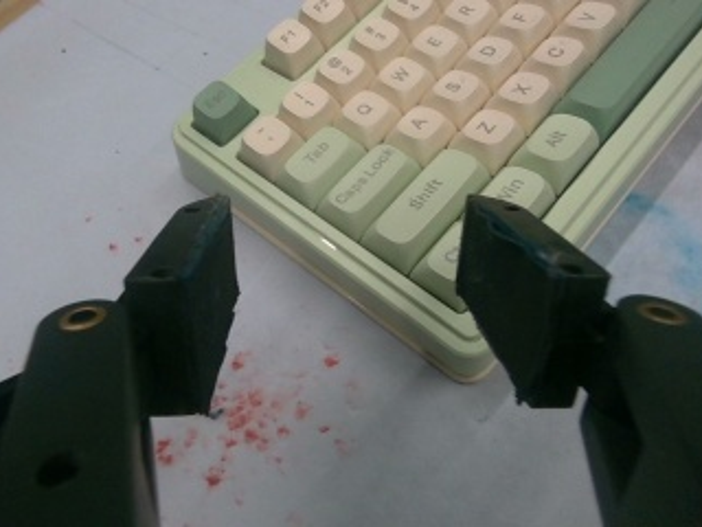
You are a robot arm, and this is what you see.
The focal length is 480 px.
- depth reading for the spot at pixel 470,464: 13.2 centimeters
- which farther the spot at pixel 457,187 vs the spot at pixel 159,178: The spot at pixel 159,178
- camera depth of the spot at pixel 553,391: 8.4 centimeters
